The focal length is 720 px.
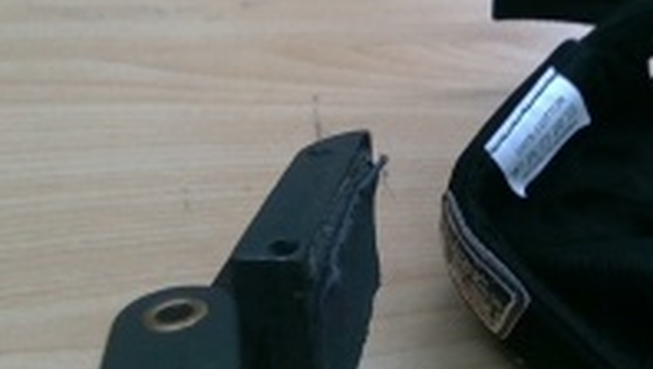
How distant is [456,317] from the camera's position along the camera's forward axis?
0.213 meters

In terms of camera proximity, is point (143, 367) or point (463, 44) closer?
point (143, 367)

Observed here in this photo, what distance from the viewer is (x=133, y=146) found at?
251 millimetres

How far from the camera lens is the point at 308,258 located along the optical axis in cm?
7.4

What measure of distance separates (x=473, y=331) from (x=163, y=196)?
0.346 feet

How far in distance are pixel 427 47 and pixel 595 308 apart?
0.431 feet

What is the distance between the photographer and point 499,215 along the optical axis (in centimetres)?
17.0

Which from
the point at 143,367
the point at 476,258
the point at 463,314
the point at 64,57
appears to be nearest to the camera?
the point at 143,367

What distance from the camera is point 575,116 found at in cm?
17.6

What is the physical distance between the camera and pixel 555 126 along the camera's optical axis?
174 mm

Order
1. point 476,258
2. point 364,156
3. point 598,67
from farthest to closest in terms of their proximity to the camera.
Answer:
point 598,67, point 476,258, point 364,156

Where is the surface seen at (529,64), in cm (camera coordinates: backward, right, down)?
(-28.0, 8.2, -4.9)

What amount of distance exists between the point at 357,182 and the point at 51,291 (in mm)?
154

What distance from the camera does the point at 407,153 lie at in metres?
0.251

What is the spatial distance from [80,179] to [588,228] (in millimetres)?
163

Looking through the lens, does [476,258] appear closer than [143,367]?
No

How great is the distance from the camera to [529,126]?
0.170 meters

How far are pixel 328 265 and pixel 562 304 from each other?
0.315 feet

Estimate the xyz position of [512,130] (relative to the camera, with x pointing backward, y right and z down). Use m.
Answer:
(-0.169, 0.045, -0.013)

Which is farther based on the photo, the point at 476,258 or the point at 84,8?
the point at 84,8

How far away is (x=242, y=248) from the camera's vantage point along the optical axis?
0.249ft

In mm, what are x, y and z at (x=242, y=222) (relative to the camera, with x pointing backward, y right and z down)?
(-233, -25, 12)

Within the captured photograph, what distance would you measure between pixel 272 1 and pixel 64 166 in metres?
0.105
